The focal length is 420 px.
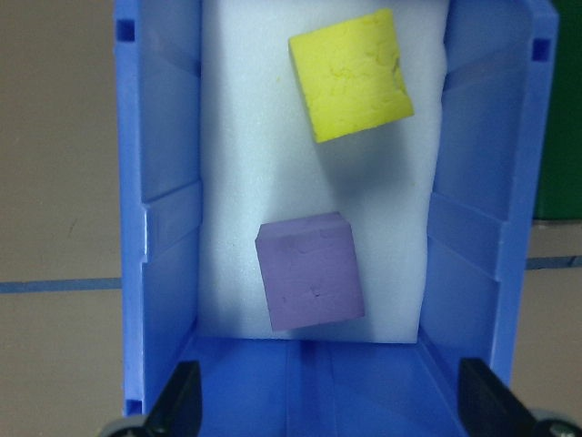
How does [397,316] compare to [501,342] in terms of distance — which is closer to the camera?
[501,342]

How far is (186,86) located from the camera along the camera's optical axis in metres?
0.262

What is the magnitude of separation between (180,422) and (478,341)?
17.6 centimetres

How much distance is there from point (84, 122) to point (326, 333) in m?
0.251

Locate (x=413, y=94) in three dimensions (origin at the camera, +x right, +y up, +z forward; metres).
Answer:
(0.082, 0.086, 0.292)

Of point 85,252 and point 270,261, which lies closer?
point 270,261

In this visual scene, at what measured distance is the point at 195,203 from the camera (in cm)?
28.8

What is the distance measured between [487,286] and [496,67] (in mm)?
117

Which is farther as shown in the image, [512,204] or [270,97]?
[270,97]

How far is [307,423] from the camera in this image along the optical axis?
0.245 meters

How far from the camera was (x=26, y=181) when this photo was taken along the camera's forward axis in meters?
0.341

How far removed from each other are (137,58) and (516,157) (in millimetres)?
184

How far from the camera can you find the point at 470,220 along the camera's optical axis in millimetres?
243

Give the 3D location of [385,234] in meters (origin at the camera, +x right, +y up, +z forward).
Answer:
(0.066, -0.011, 0.309)

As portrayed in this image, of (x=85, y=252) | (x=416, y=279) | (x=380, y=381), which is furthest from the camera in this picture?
(x=85, y=252)

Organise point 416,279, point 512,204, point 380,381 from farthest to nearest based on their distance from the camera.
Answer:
point 416,279, point 380,381, point 512,204

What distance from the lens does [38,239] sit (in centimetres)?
35.0

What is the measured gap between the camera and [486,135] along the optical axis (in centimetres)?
23.4

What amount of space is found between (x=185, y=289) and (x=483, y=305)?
18.4 centimetres

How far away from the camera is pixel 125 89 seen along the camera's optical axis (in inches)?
7.69

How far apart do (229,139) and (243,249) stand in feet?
0.263

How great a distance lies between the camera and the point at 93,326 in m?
0.363

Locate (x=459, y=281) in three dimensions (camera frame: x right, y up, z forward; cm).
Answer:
(10.1, -3.9, 25.8)
